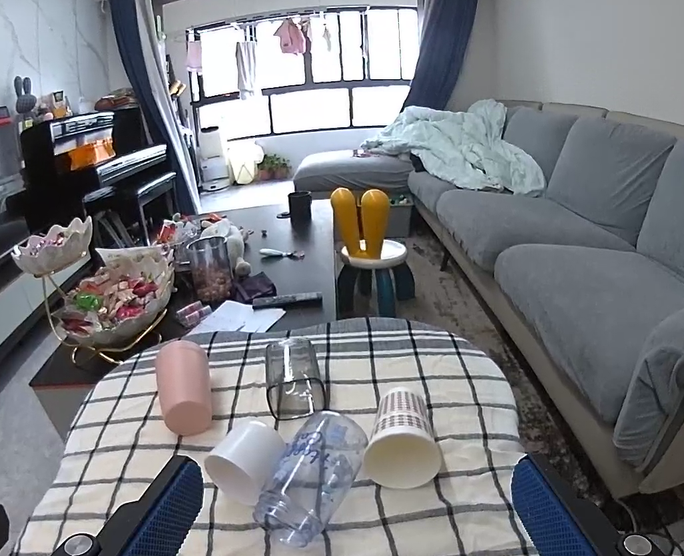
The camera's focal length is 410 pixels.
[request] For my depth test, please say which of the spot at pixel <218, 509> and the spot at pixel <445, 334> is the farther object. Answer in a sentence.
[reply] The spot at pixel <445, 334> is the farther one.
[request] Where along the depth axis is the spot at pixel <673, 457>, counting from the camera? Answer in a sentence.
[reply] Its depth is about 46.1 centimeters.
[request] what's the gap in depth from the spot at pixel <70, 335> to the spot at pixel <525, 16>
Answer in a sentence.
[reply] The spot at pixel <525, 16> is 163.7 centimeters farther back.
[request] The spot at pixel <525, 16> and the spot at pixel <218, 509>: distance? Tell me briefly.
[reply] About 327.1 centimeters apart.
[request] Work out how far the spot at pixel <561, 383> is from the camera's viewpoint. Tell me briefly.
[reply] Estimated at 84.5 centimeters.
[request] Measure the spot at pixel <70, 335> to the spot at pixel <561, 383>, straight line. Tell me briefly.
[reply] Estimated: 108.6 centimeters.
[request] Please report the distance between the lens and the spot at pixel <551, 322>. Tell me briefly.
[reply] Depth: 85.5 centimeters.
